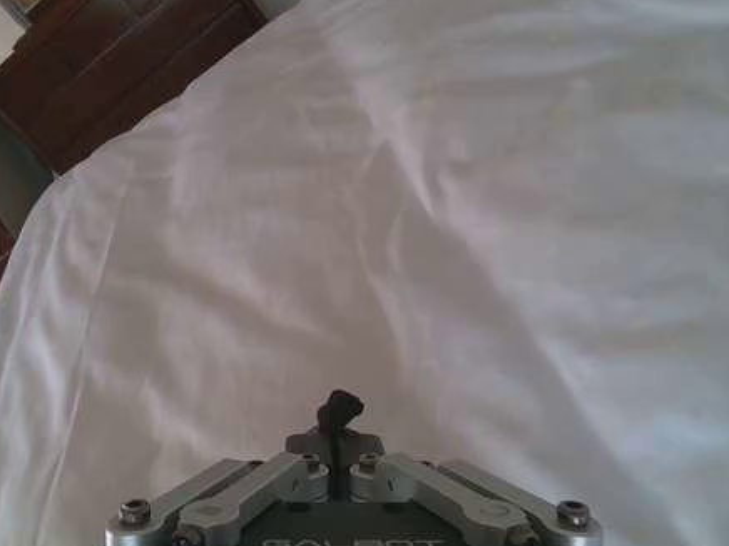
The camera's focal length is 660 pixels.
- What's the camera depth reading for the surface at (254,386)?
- ~47.3 cm
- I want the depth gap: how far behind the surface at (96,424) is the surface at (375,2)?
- ~38.6 cm
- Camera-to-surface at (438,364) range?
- ~40.2 cm
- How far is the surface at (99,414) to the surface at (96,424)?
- ~1.1 cm
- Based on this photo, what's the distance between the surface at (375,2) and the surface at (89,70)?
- ~213.2 cm
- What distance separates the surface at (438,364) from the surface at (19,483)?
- ~42.2 cm
